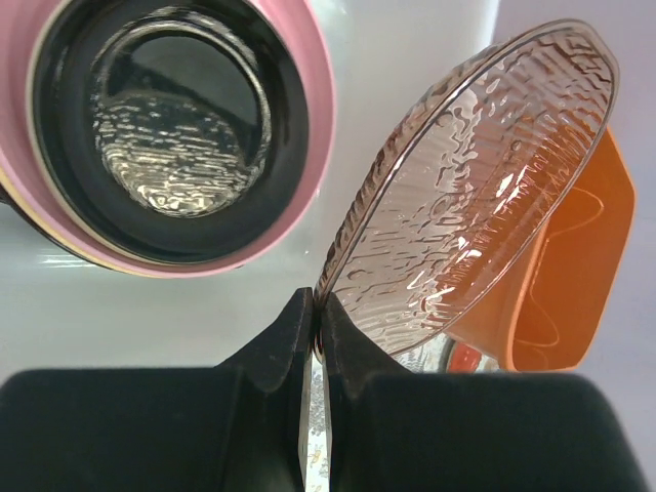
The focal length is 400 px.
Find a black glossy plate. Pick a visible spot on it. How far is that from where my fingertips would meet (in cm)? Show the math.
Where the fingertips would meet: pixel (316, 298), depth ~ 14.9 cm
Black glossy plate: pixel (192, 81), depth ~ 21.5 cm
Forward = object depth - fingertip depth = 21.5 - 14.9 = 6.6 cm
Right of the fingertips ~ -6.7 cm
Down from the fingertips ~ -10.8 cm
Total distance = sqrt(forward**2 + right**2 + down**2) = sqrt(6.6**2 + (-6.7)**2 + (-10.8)**2) = 14.3 cm
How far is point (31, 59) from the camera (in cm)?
16.8
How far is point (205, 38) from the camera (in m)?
0.21
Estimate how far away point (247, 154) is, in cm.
24.0
